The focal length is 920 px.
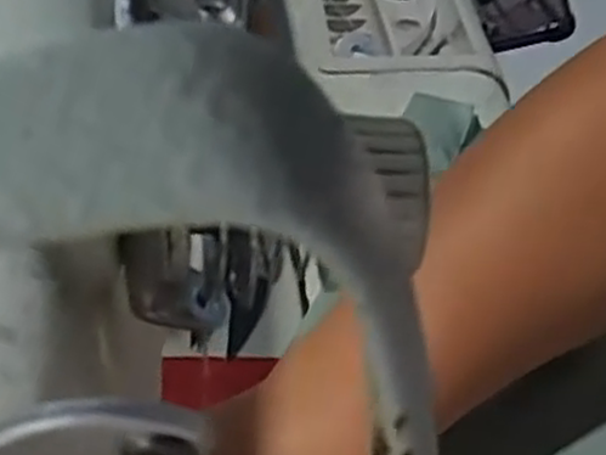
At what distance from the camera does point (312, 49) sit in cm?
44.4

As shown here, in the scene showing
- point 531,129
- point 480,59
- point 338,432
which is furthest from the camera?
point 480,59

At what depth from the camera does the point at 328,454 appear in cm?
22.3

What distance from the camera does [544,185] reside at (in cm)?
27.2

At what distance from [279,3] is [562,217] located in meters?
0.247

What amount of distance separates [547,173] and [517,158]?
1.4cm

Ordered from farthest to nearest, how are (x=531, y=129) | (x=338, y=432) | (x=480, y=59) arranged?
1. (x=480, y=59)
2. (x=531, y=129)
3. (x=338, y=432)

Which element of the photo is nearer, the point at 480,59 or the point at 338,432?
the point at 338,432

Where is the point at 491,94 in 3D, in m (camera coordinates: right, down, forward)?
(0.087, -0.061, 0.435)

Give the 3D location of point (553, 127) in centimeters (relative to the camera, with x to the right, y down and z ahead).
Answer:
(7.7, -3.1, 28.9)

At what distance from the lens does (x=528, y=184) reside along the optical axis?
0.275m

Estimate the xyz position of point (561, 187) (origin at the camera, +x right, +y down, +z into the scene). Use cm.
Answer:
(7.5, -1.1, 27.0)

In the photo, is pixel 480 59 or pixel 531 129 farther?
pixel 480 59

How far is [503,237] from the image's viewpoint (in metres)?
0.260

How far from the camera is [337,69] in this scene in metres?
0.434

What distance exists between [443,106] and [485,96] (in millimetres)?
42

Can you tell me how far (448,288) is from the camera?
253 mm

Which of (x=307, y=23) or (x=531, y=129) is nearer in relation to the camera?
(x=531, y=129)

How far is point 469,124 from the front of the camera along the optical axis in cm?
39.8

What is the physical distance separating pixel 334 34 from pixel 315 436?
0.981 feet

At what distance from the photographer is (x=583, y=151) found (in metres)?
0.277

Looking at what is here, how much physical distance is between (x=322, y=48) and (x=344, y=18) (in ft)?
0.204

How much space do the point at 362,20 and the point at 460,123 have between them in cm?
12.4
